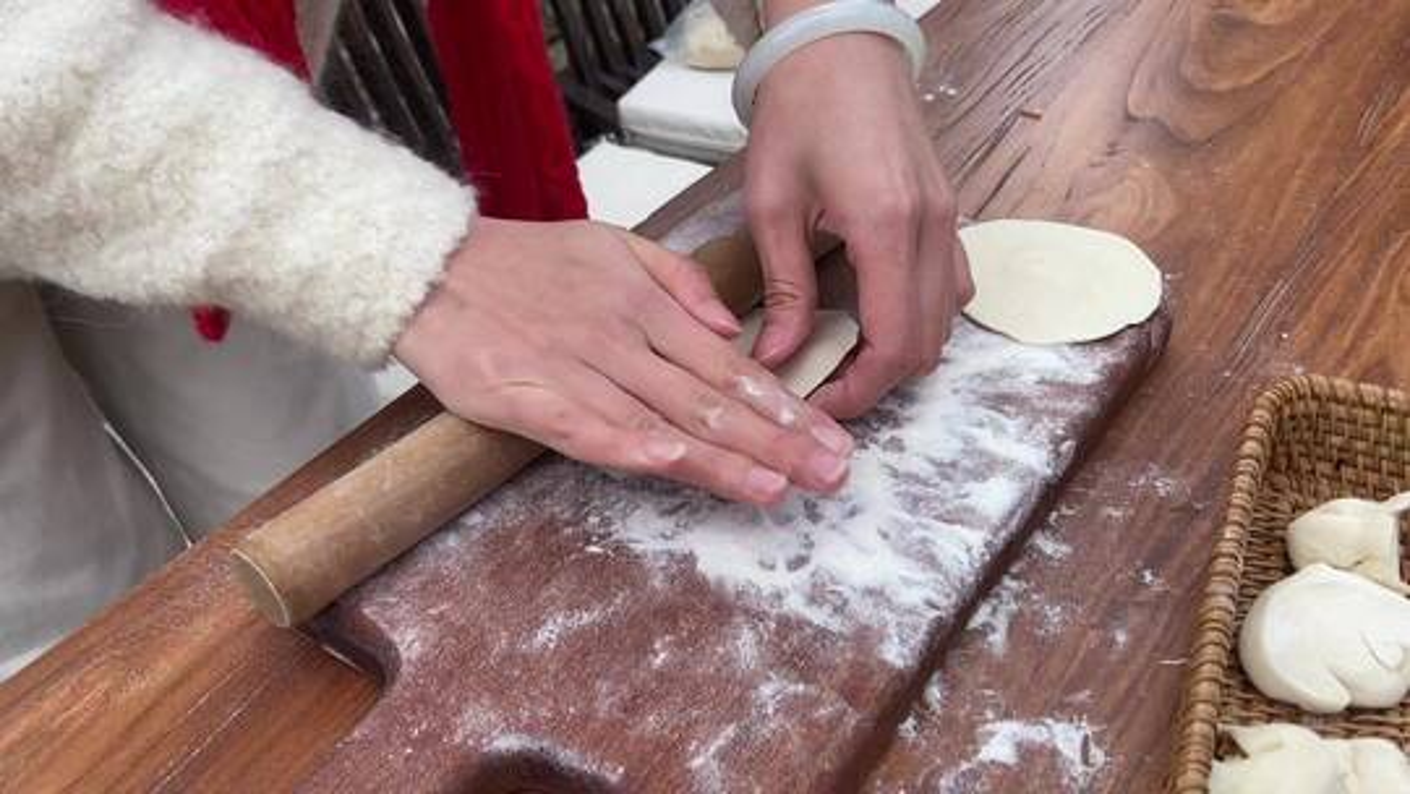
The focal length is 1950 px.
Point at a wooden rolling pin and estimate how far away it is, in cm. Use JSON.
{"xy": [411, 489], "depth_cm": 77.7}
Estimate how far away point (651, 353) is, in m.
0.793
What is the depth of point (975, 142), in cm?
106.9
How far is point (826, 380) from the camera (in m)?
0.839
